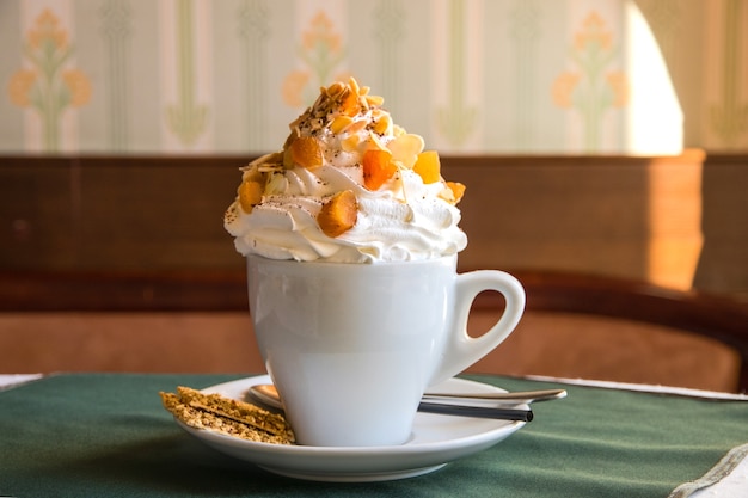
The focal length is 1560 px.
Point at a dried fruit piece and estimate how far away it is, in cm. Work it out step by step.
Position in the image: (338, 214)
Endpoints: (324, 233), (353, 192)
Span in the image = √((353 - 324)² + (233 - 192)²) = 50 px
Physical span ≈ 2.0 cm
Depth = focal length · physical span / span in the image = 1560 · 2.0 / 50 = 62.4 cm
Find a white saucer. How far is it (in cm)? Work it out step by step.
Position in the image: (368, 459)
Endpoints: (189, 432), (523, 423)
Span in the image = √((523 - 189)² + (432 - 423)²) = 334 px
Physical span ≈ 13.2 cm
Depth = focal length · physical span / span in the image = 1560 · 13.2 / 334 = 61.7 cm
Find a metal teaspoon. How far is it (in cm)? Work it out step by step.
Position in the image: (498, 398)
Endpoints: (250, 393), (565, 395)
Span in the image = √((565 - 250)² + (395 - 393)²) = 315 px
Physical span ≈ 14.7 cm
Depth = focal length · physical span / span in the image = 1560 · 14.7 / 315 = 72.8 cm
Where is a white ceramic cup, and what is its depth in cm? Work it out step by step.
Position in the image: (367, 339)
Endpoints: (264, 358), (522, 311)
Span in the image = √((522 - 264)² + (358 - 311)²) = 262 px
Physical span ≈ 11.1 cm
Depth = focal length · physical span / span in the image = 1560 · 11.1 / 262 = 66.1 cm
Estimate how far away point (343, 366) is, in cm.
65.2
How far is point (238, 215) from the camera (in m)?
0.666
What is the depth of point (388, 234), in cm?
63.8
